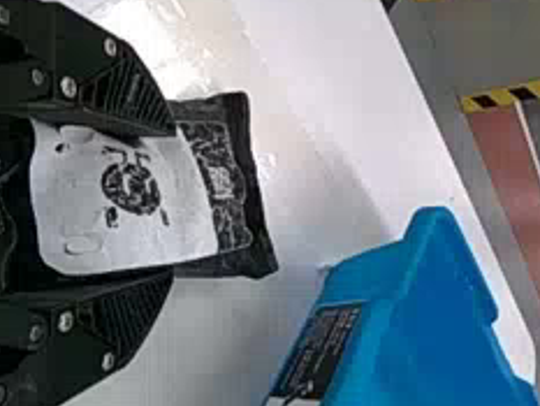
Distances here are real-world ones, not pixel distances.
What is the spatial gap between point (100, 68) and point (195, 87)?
0.124 m

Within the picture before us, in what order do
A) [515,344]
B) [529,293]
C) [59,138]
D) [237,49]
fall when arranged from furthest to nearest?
1. [529,293]
2. [515,344]
3. [237,49]
4. [59,138]

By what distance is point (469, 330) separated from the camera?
33.2 centimetres

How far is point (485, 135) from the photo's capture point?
2680mm

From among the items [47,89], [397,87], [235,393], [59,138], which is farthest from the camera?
[397,87]

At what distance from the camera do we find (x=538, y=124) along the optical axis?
11.607 feet

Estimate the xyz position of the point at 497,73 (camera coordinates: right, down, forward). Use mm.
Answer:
(1079, -619, 2264)

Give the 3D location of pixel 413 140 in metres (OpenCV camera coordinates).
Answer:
(0.126, -0.055, 0.428)

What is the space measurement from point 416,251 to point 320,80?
15.0cm

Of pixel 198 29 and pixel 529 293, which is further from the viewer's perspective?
pixel 529 293

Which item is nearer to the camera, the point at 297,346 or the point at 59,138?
the point at 59,138

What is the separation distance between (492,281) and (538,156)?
3377 mm

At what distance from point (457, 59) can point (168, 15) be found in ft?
7.670

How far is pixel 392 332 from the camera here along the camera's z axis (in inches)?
14.01

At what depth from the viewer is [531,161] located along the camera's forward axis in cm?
331.2

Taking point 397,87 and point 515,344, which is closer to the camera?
point 397,87

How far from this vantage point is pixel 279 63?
1.040ft

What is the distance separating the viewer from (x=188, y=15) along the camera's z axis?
271 millimetres

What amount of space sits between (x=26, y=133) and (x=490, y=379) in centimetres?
33.8

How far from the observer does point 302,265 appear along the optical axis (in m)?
0.312

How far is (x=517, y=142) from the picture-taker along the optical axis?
3.115 m

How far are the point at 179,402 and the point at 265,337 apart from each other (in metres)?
0.059

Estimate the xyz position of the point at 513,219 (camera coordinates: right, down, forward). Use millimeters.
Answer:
(1487, 99, 2902)
